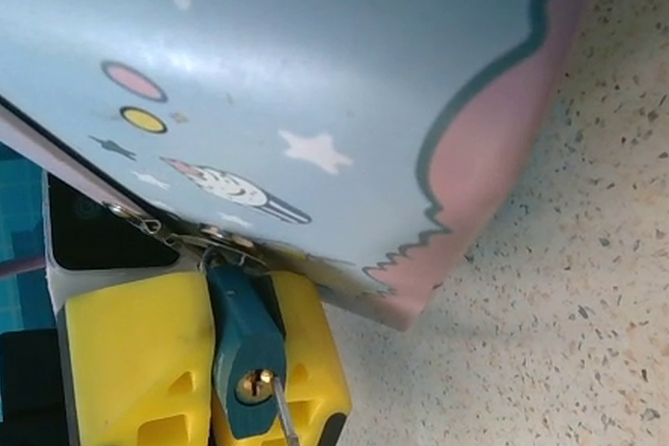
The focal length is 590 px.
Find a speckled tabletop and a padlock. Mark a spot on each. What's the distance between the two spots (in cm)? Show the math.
Speckled tabletop: at (666, 291), depth ≈ 16.5 cm
Padlock: at (247, 362), depth ≈ 10.5 cm
Difference in the image plane ≈ 11.3 cm
Depth difference = 16.5 - 10.5 = 6.0 cm
Straight-line distance = sqrt(difference in the image plane^2 + depth difference^2) = sqrt(11.3^2 + 6.0^2) = 12.8 cm
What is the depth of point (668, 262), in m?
0.164
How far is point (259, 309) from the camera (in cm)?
10.8
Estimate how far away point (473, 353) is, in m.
0.272
